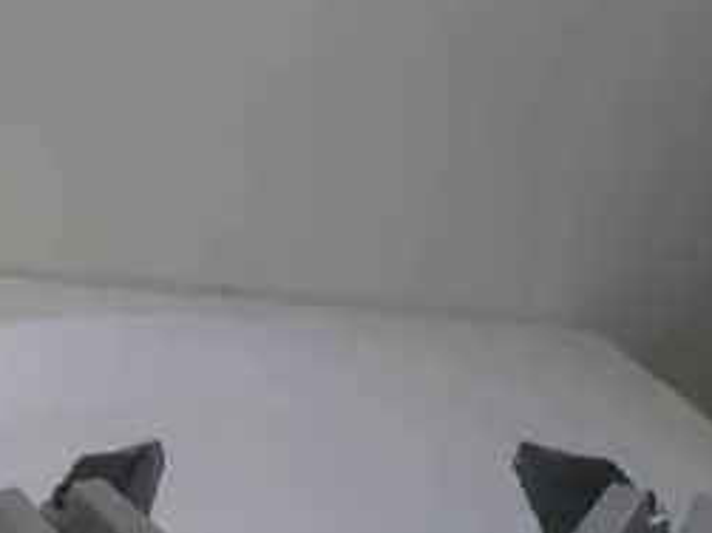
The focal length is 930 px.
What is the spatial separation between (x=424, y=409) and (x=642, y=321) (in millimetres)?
296

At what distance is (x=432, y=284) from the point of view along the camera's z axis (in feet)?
2.180

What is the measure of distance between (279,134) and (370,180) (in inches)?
2.74

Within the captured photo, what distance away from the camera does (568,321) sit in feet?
2.256

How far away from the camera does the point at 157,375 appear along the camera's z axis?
1.464ft

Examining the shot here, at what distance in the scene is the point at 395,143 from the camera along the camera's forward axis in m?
0.632

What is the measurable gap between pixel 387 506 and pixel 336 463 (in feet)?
0.125

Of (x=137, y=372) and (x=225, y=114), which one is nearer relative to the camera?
(x=137, y=372)

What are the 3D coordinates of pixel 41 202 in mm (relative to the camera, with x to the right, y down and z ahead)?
(-212, -43, 610)

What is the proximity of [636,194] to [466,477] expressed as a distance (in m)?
0.340

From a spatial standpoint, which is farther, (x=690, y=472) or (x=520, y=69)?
(x=520, y=69)

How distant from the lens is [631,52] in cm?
63.8

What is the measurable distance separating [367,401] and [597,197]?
0.941 ft

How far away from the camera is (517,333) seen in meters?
0.651

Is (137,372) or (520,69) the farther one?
(520,69)

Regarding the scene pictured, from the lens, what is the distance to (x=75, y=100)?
59.5 cm

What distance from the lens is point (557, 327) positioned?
0.683m

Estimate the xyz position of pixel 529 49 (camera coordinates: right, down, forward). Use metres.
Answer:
(0.115, -0.146, 0.627)

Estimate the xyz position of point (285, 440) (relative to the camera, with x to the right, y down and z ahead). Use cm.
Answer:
(-3.2, 7.7, 41.1)

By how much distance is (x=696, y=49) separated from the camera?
644mm

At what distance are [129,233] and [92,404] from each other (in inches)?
9.06
